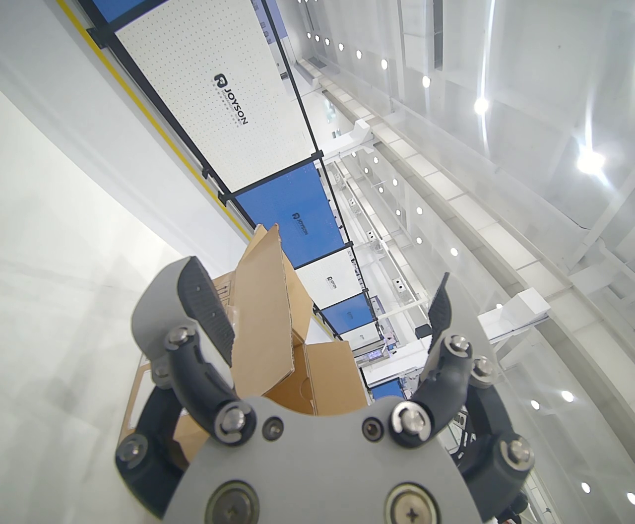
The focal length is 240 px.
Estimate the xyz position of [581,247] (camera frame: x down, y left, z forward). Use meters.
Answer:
(-0.288, -5.157, 4.366)

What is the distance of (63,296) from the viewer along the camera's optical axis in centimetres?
27.9

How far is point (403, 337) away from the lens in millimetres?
7157

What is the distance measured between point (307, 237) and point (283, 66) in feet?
5.804

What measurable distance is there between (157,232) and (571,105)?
20.012ft

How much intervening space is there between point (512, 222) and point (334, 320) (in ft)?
15.704

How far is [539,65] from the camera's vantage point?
11.917 ft

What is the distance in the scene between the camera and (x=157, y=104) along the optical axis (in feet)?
5.815

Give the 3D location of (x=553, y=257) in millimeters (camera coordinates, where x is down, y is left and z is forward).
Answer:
(-109, -5031, 4912)

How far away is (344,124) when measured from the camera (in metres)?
8.578

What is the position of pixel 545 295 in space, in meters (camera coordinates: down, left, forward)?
(0.724, -4.733, 4.822)

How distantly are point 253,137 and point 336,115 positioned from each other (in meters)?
7.884

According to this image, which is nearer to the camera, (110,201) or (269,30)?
(110,201)

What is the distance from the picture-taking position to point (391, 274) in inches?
317.45

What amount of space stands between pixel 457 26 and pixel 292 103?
5.288 m

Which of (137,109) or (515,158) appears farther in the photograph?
(515,158)

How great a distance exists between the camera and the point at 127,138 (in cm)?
143.9

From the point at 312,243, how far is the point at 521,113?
497.7 cm

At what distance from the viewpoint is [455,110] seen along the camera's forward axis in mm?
5612

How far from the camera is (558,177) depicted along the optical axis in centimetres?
424.4

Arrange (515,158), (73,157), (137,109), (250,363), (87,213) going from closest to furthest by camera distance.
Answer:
1. (250,363)
2. (87,213)
3. (73,157)
4. (137,109)
5. (515,158)

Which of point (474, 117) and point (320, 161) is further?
point (474, 117)

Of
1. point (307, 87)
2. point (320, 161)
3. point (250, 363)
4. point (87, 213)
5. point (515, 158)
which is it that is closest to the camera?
point (250, 363)
